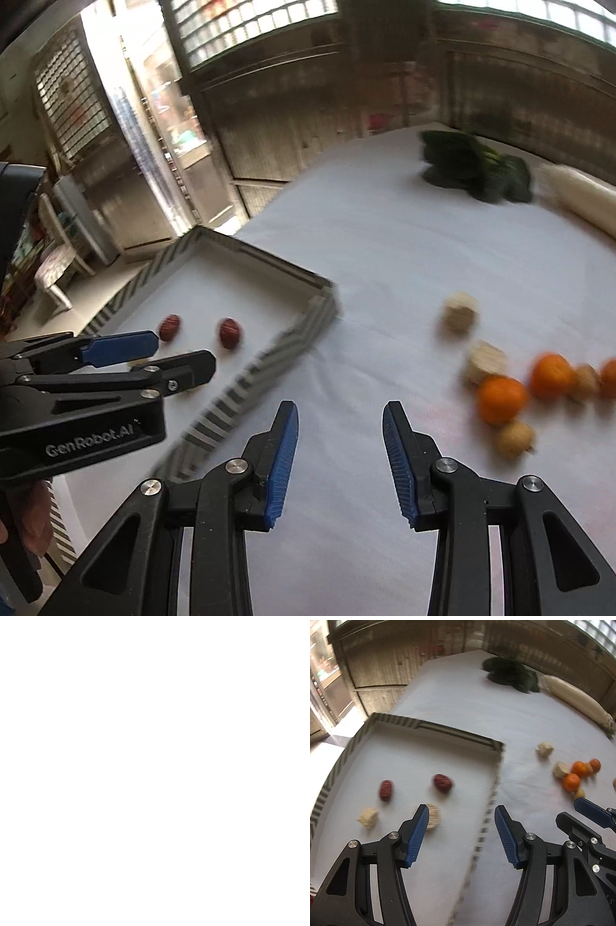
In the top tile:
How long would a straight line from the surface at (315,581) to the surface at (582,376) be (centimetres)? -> Around 21.5 cm.
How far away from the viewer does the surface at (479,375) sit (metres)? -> Around 0.157 m.
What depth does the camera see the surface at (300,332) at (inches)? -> Around 7.8 in.
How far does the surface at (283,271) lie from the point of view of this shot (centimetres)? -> Around 24.8 cm.
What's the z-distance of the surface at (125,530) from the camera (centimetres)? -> Around 4.5 cm.
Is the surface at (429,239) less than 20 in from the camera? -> Yep.
